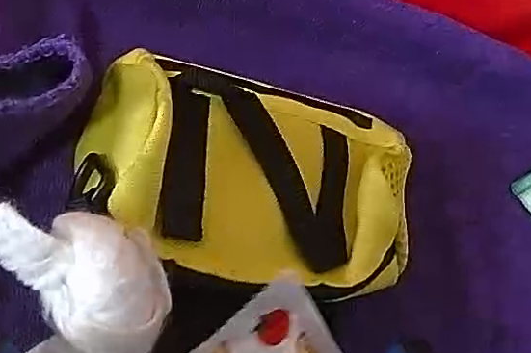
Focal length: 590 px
If the image were flipped top to bottom before planning, on which side, right or left, would the knotted white cloth at column 95, row 287 appear? Left.
If the camera panned left, would the knotted white cloth at column 95, row 287's distance from the centre of the view grow? No.
